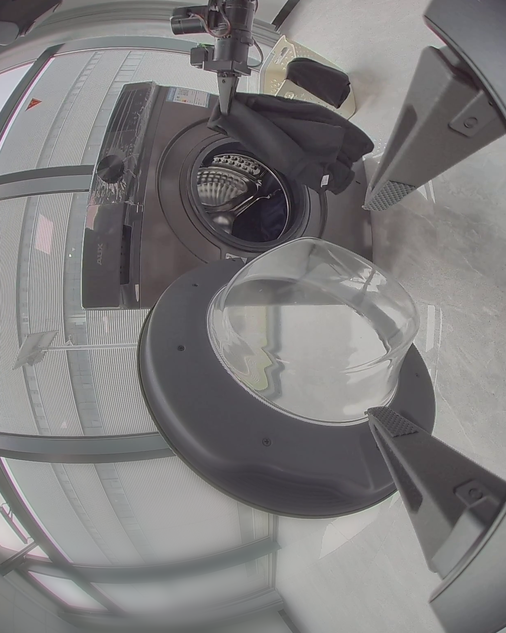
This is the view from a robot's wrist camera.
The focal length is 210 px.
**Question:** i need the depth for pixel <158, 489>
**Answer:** 107.0 cm

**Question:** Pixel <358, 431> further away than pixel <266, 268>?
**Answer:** Nope

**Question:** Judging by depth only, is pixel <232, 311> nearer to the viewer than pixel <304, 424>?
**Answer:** Nope

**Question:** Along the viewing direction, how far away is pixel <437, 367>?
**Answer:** 47.1 cm

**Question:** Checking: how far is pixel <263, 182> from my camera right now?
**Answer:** 63.8 cm

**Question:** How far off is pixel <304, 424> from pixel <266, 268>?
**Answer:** 22.5 cm

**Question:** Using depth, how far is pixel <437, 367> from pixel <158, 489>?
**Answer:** 160.7 cm

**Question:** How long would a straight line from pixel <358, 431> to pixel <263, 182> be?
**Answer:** 72.9 cm

